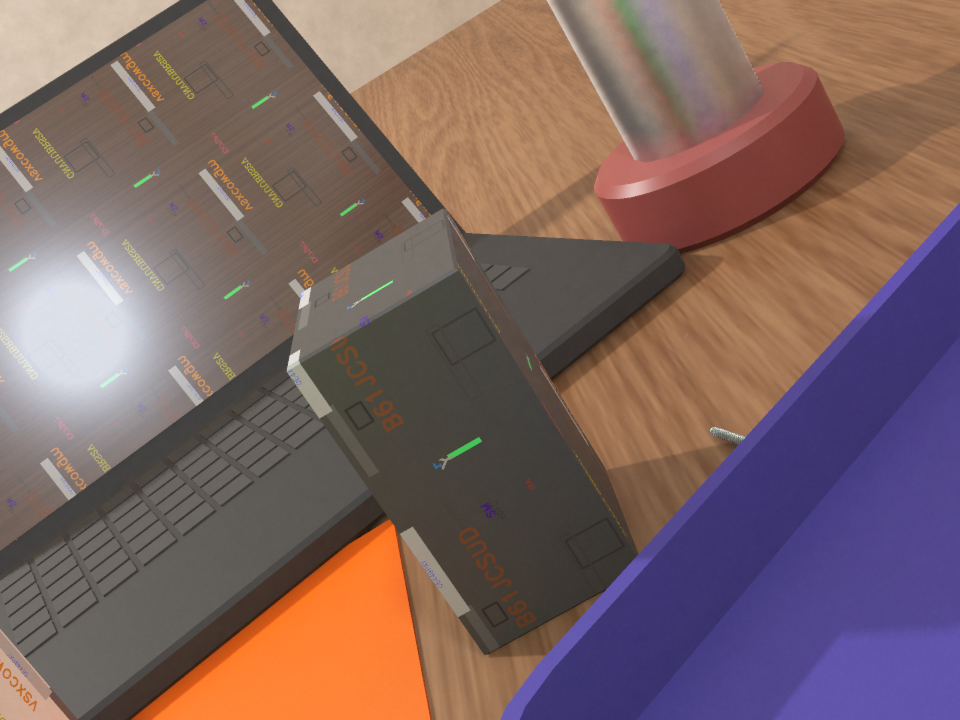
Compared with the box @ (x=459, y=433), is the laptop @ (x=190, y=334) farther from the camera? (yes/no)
yes
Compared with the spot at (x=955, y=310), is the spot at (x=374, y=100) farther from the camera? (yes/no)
yes
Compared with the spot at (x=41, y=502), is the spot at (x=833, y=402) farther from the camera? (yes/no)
no
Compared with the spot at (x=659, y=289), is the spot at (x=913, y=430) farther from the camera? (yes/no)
no
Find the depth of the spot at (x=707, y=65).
51 centimeters
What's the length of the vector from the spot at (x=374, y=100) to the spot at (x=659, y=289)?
96 centimeters
